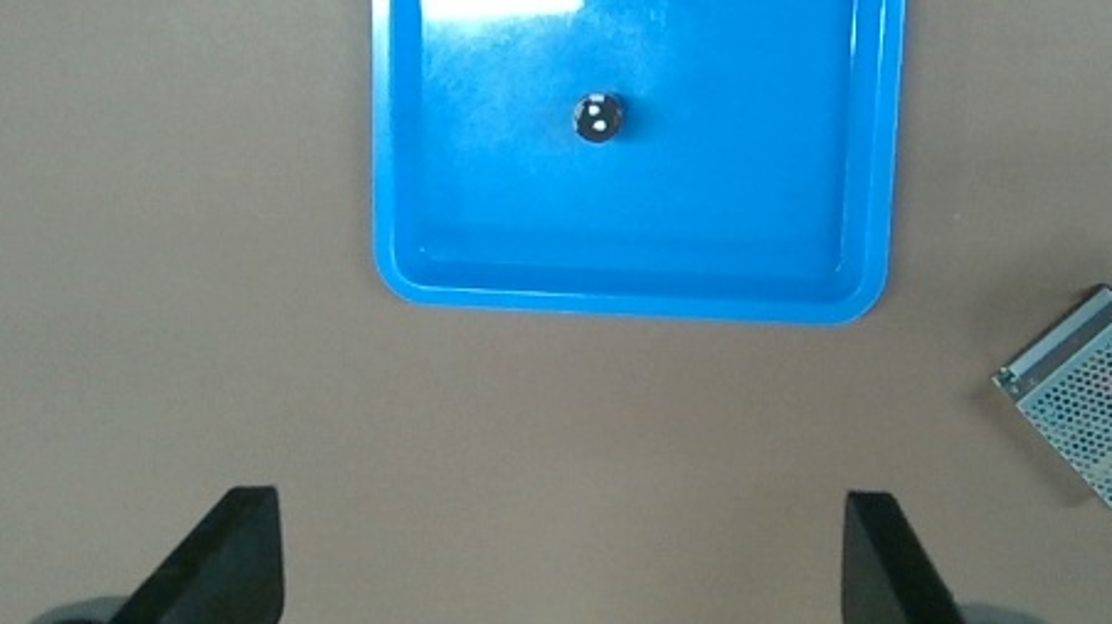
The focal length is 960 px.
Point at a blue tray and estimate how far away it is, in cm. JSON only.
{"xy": [731, 25], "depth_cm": 62.4}
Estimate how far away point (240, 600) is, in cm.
13.5
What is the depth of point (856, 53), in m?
0.616
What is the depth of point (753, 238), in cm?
64.1
